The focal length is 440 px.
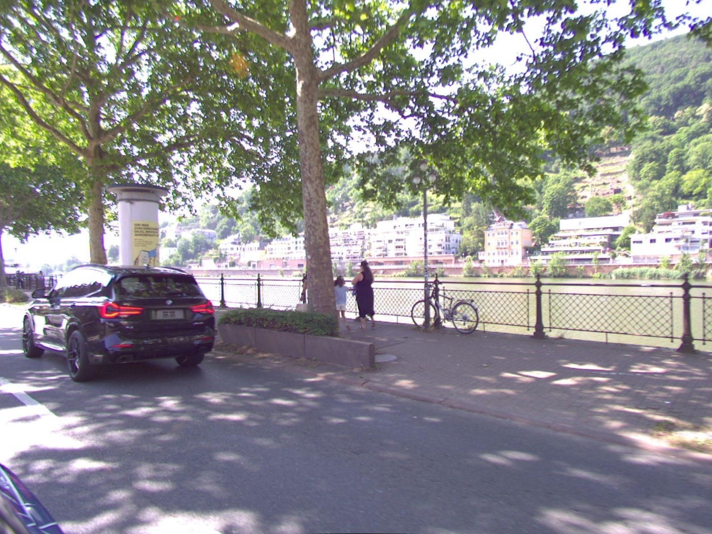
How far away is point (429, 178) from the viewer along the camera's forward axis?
11966 millimetres

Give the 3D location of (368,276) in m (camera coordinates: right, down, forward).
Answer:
(0.30, 0.22, 10.74)

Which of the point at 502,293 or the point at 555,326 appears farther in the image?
the point at 502,293

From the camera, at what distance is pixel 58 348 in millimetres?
7152

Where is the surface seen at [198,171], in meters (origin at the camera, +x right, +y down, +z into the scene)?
(-8.68, -5.13, 24.67)

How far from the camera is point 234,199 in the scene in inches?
847

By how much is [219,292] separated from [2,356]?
5.29 meters

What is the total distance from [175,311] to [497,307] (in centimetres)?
674

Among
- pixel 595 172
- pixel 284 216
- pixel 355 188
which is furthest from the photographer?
pixel 284 216

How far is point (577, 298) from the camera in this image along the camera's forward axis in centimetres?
859

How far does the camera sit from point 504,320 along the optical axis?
9.45m

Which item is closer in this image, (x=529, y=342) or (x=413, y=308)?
(x=529, y=342)

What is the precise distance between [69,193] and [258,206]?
94.3 feet

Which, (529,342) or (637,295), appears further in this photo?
(529,342)

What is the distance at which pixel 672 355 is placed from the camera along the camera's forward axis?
7.12m

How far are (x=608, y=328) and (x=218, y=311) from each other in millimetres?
6939

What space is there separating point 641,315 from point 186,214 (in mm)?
20501

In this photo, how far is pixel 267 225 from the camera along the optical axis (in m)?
19.2

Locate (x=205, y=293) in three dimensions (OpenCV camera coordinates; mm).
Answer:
(-2049, 351, 6089)

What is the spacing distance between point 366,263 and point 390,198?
3.99m

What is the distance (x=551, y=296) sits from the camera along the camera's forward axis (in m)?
8.86

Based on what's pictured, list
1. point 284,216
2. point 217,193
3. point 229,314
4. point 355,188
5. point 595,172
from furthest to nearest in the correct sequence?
point 217,193 → point 284,216 → point 355,188 → point 595,172 → point 229,314

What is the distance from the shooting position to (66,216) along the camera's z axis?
1752 inches
